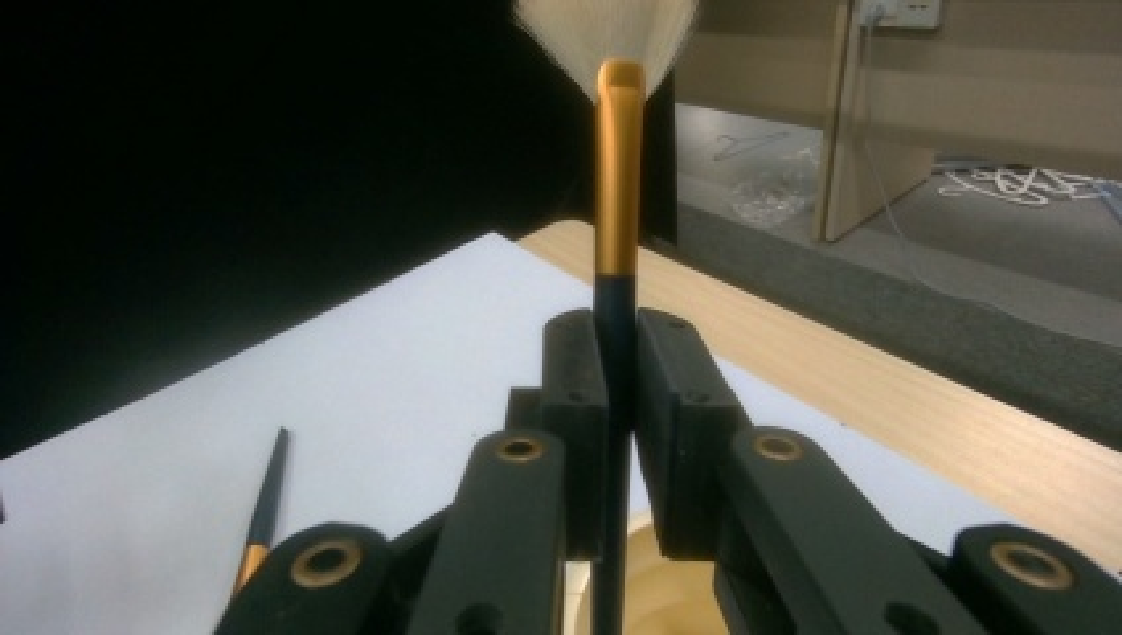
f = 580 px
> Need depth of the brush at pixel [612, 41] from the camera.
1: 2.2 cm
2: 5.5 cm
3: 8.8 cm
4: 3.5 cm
3
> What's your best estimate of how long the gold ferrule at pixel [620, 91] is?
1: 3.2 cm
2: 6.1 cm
1
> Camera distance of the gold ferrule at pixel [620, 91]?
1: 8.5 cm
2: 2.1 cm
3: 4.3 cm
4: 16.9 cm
1
